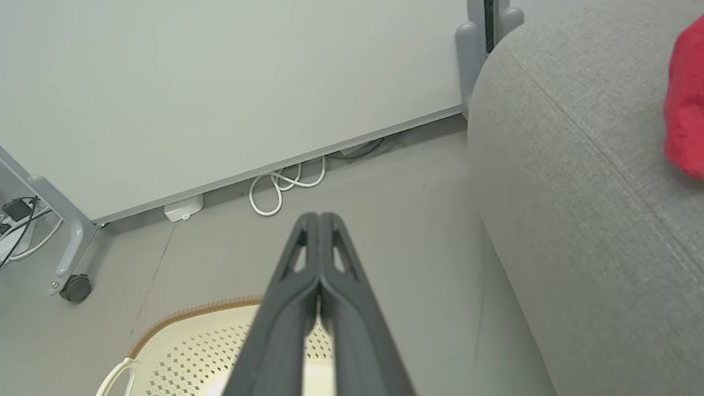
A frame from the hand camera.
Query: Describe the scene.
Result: A gripper points down over a grey floor, with a cream perforated basket beneath it. A large white board on a wheeled frame stands behind, with cables on the floor near it. On the right is a grey upholstered piece of furniture with something red on top.
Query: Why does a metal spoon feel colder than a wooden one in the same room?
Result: Metal conducts heat away from your hand faster than wood does.
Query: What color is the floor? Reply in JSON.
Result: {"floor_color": "grey"}
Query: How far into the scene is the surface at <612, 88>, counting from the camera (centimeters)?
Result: 27.6 cm
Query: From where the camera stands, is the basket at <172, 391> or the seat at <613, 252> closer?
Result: the seat
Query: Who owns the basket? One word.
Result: Unknown
